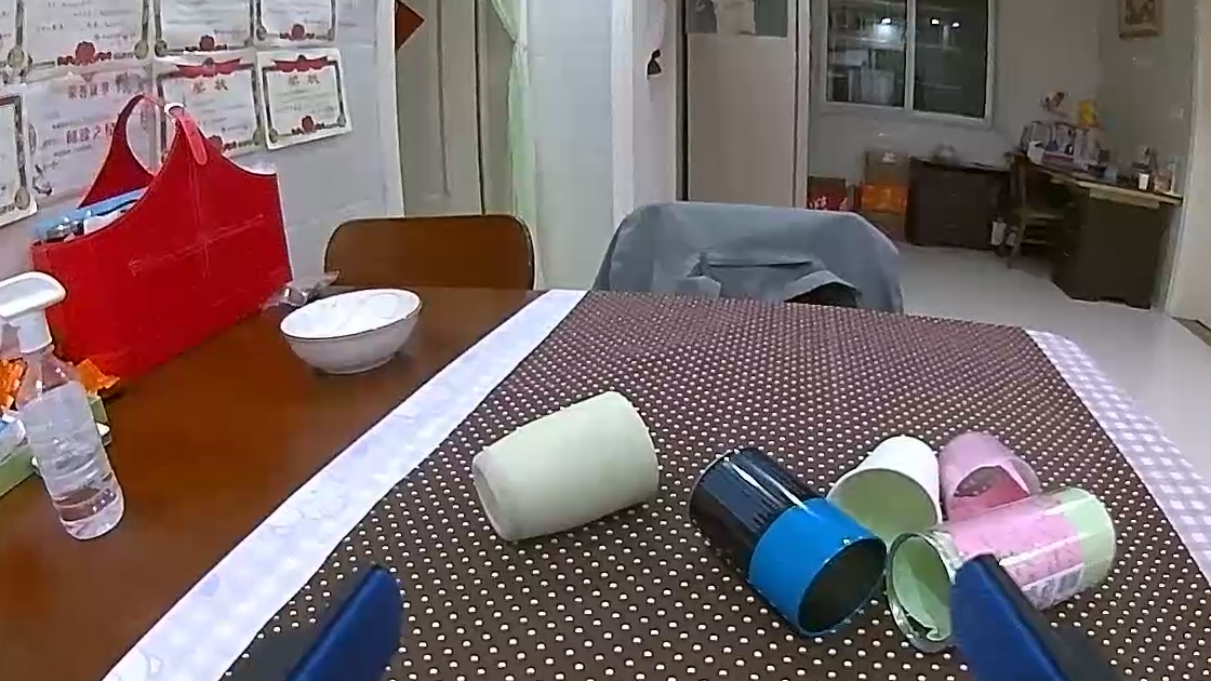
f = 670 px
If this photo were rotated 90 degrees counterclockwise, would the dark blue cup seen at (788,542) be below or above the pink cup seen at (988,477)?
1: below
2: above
1: below
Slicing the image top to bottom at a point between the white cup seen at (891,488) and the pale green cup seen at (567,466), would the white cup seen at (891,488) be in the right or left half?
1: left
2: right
2: right
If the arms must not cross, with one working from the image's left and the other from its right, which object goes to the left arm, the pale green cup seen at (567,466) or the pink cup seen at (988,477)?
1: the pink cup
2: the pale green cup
2: the pale green cup
